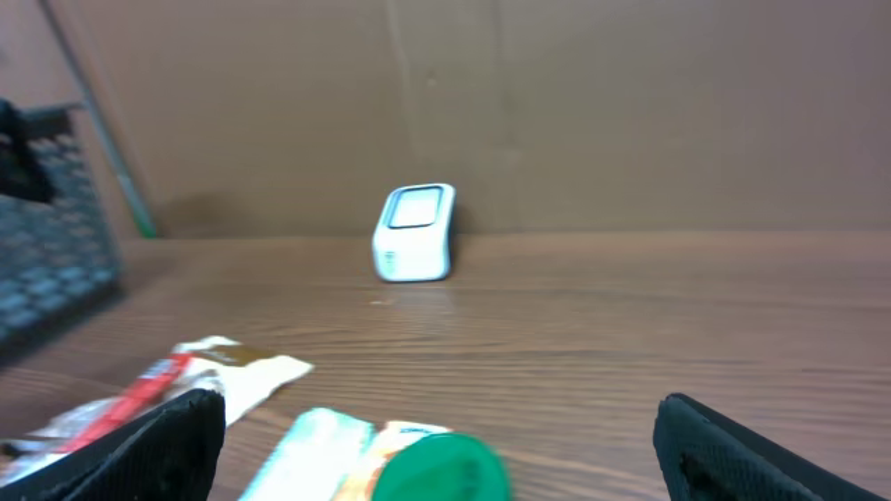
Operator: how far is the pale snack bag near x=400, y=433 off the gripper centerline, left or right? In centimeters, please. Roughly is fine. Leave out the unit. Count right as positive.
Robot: -3
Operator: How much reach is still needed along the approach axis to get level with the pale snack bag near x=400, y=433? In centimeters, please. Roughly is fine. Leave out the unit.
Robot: 16
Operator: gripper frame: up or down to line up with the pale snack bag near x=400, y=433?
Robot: down
